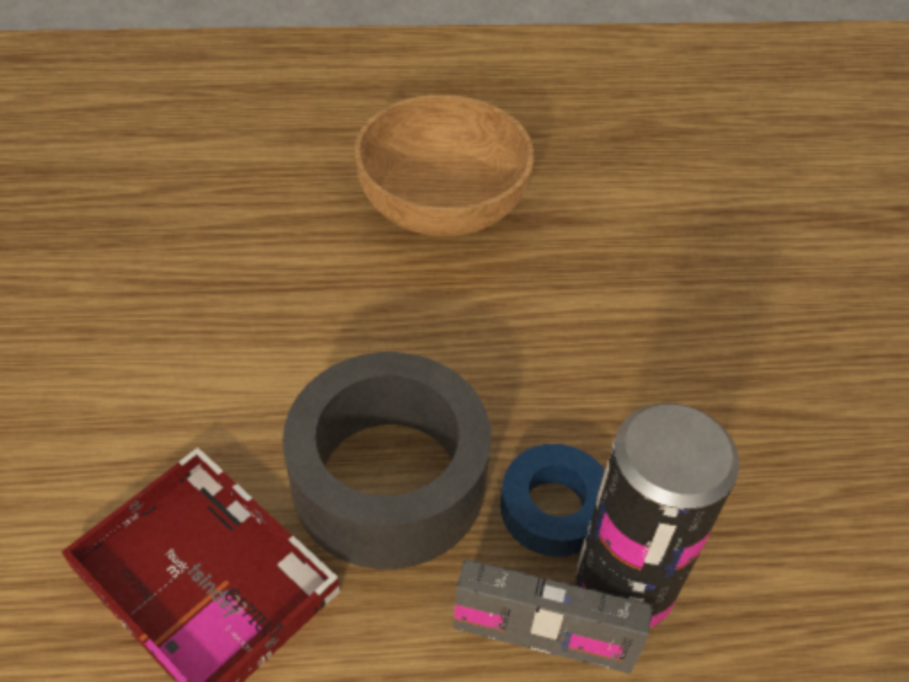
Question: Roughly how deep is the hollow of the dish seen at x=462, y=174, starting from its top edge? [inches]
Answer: 1.5

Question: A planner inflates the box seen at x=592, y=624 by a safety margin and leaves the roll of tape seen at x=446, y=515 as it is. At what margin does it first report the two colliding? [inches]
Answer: 1.1

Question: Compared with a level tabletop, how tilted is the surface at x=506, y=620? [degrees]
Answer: 90

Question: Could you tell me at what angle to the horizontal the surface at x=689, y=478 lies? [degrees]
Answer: 0

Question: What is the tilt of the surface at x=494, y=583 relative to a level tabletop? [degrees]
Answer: 0

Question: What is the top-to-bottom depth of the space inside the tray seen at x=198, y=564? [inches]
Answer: 0.6

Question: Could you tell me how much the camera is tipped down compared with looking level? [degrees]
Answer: 51

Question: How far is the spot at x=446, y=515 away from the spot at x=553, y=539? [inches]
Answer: 2.4

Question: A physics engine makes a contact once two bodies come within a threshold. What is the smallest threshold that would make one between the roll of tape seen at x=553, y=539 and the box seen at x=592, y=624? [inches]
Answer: 1.5

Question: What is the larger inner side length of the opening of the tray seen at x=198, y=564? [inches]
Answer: 4.2

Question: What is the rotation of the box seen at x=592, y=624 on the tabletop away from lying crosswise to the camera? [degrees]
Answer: 14

